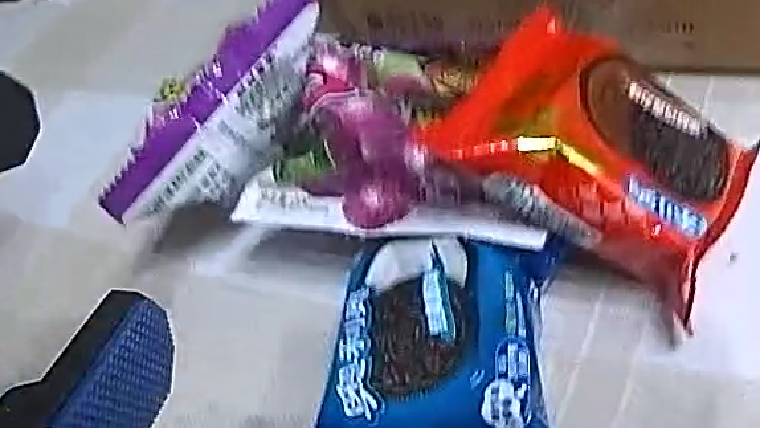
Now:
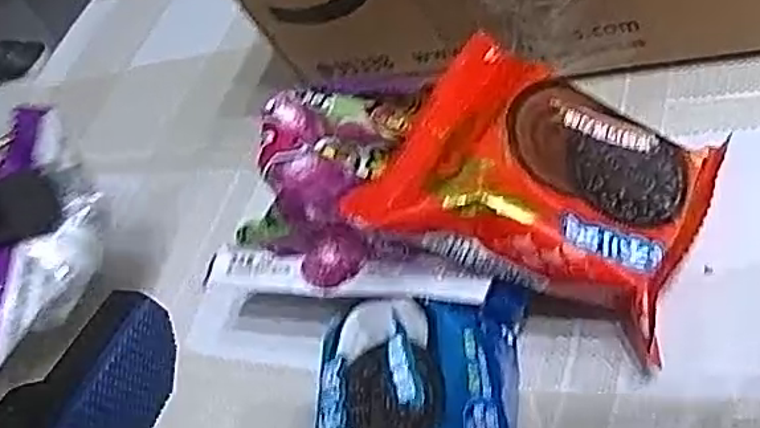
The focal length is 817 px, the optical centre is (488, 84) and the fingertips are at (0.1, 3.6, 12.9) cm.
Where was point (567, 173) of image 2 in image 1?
[628, 139]
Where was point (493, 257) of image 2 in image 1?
[551, 207]
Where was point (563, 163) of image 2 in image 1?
[625, 130]
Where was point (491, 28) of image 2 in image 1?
[555, 5]
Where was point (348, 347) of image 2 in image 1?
[379, 278]
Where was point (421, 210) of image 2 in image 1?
[493, 148]
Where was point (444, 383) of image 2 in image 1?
[478, 320]
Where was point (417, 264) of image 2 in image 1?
[467, 210]
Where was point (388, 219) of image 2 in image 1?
[458, 153]
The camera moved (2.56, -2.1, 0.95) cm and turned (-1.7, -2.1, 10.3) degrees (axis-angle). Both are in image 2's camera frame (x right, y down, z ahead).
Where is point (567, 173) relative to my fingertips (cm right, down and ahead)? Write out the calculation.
Same point in image 1: (628, 139)
Lens distortion: small
Corrected for the turn = (628, 139) rotated by (1.7, 2.1, -10.3) degrees = (664, 86)
Disparity in x = 664 − 567 = 97 px
Pixels from centre = 664 − 488 = 176 px
Depth = (focal length × move right − pixels from centre × move ahead) ÷ disparity = (817 × 2.56 − 176 × 0.95) ÷ 97 = (2091.52 − 167.2) ÷ 97 = 1924.32 ÷ 97 = 19.8 cm
Right of the camera = (x − centre x) × depth ÷ focal length = (567 − 488) × 19.8 ÷ 817 = 1.9 cm
Down from the camera = (y − centre y) × depth ÷ focal length = (173 − 84) × 19.8 ÷ 817 = 2.2 cm
Offset = (right, down, depth) − fingertips = (1.9, 2.2, 19.8) − (0.1, 3.6, 12.9) = (1.8, -1.4, 6.9) cm
Between the fingers? no
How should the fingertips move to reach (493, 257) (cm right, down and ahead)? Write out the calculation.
Same point in image 1: (551, 207)
Lens distortion: small
Corrected for the turn = (551, 207) rotated by (1.7, 2.1, -10.3) degrees = (600, 167)
Disparity in x = 600 − 493 = 107 px
Pixels from centre = 600 − 488 = 112 px
Depth = (focal length × move right − pixels from centre × move ahead) ÷ disparity = (817 × 2.56 − 112 × 0.95) ÷ 107 = (2091.52 − 106.4) ÷ 107 = 1985.12 ÷ 107 = 18.6 cm
Right of the camera = (x − centre x) × depth ÷ focal length = (493 − 488) × 18.6 ÷ 817 = 0.1 cm
Down from the camera = (y − centre y) × depth ÷ focal length = (257 − 84) × 18.6 ÷ 817 = 3.9 cm
Offset = (right, down, depth) − fingertips = (0.1, 3.9, 18.6) − (0.1, 3.6, 12.9) = (0.0, 0.3, 5.7) cm
Between the fingers? no
